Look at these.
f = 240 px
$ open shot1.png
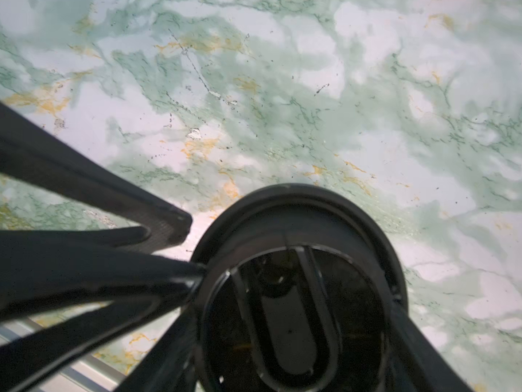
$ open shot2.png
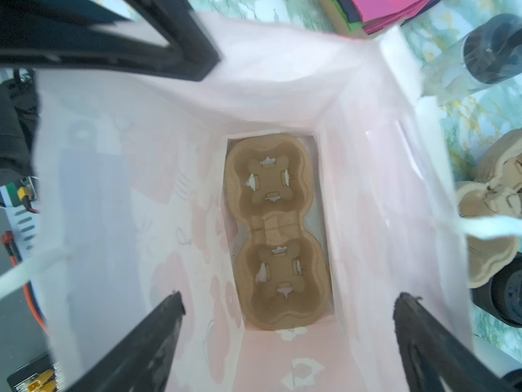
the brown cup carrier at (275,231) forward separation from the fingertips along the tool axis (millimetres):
171
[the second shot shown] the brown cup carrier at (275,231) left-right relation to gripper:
left
